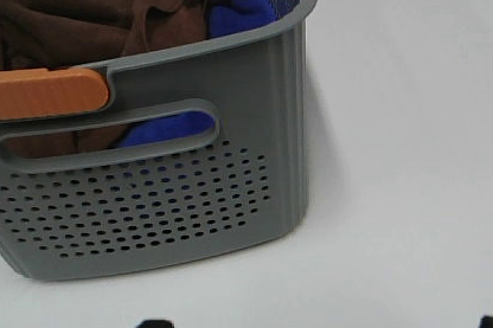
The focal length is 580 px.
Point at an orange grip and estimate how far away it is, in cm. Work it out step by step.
Pixel: (24, 96)
Edges: (26, 70), (29, 119)
Size in pixels = √((29 − 26)² + (119 − 70)²) = 49 px
Actual size ≈ 2.4 cm
Distance = focal length × actual size / size in pixels = 580 × 2.4 / 49 = 28.4 cm
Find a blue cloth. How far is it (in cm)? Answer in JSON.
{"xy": [244, 12], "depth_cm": 57.7}
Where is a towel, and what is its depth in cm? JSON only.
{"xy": [77, 7], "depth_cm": 44.7}
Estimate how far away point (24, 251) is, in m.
0.401
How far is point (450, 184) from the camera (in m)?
0.496
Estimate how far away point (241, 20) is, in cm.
56.1
